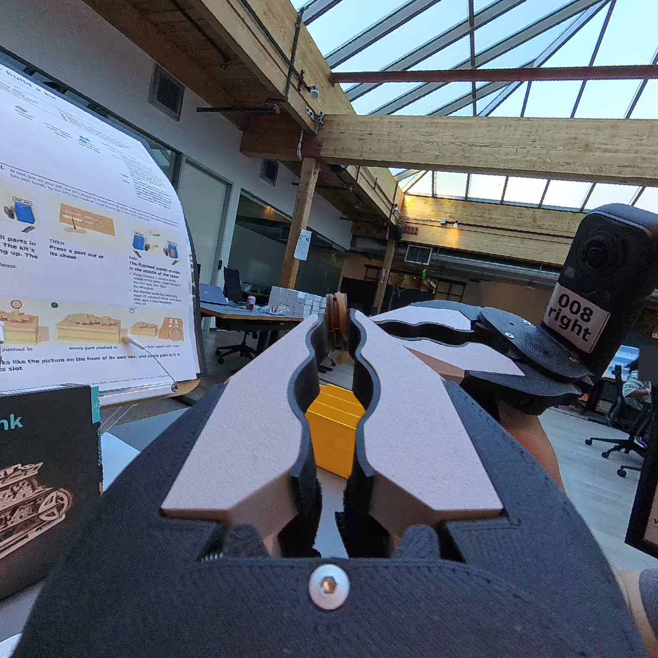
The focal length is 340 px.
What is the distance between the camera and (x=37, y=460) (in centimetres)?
31.2

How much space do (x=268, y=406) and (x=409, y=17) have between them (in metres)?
5.89

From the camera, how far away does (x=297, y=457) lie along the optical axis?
7.3 centimetres

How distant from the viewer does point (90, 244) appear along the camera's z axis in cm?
43.3

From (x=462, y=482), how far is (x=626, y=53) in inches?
278.28

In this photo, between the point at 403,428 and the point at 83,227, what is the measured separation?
0.49 m

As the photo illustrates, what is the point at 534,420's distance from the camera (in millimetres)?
199

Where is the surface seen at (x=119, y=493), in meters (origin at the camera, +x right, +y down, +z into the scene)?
(-0.041, 0.033, 0.067)

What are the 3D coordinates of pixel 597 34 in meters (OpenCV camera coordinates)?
(3.561, -3.876, 4.699)

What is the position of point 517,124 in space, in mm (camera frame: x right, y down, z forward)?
(2158, -2298, 4006)

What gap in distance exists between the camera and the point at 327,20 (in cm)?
445.7

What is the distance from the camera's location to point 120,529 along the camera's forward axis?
0.199 feet

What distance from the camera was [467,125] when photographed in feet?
13.87

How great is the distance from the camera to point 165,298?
51.7cm

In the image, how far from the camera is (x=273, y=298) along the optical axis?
146.48 inches

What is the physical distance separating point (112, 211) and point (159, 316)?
145 millimetres

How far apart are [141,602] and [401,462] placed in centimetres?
4.9

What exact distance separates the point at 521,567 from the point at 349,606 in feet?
0.10
